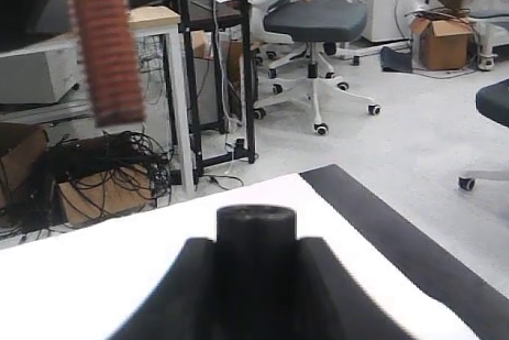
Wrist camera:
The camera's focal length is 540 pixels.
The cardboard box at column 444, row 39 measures 0.33 m across.
